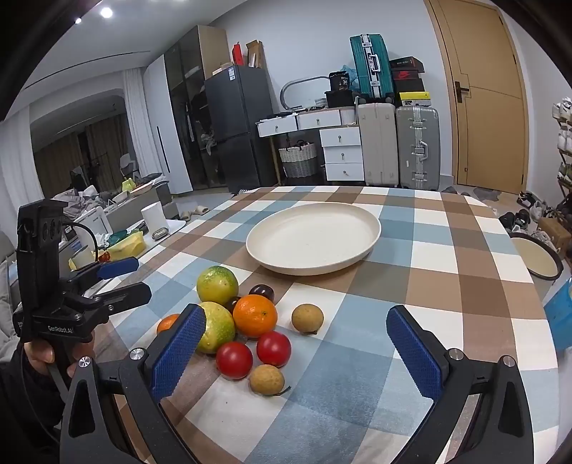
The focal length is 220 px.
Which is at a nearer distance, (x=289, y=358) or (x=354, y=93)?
(x=289, y=358)

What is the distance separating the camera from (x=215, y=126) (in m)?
2.13

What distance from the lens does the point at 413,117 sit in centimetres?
129.4

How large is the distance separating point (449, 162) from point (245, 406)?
244.7cm

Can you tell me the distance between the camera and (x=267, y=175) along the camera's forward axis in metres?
2.32

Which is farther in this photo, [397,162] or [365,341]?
[397,162]

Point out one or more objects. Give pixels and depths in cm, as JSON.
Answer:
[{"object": "cream plate", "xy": [272, 228], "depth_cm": 38.1}]

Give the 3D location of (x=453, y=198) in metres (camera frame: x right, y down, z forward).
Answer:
(0.366, -0.112, 0.406)

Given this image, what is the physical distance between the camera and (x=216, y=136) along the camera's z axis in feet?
7.19

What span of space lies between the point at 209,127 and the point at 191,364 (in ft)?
9.35

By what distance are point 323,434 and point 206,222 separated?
52.0 centimetres

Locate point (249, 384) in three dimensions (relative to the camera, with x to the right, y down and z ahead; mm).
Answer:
(-41, 120, 161)

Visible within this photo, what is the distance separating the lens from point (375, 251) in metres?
0.30

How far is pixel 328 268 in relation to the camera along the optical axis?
0.25 meters

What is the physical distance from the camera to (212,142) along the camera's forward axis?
2.40 m

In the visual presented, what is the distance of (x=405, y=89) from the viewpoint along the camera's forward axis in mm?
1284

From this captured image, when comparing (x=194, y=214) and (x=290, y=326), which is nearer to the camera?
(x=290, y=326)

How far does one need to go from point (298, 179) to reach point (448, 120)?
66.14 inches
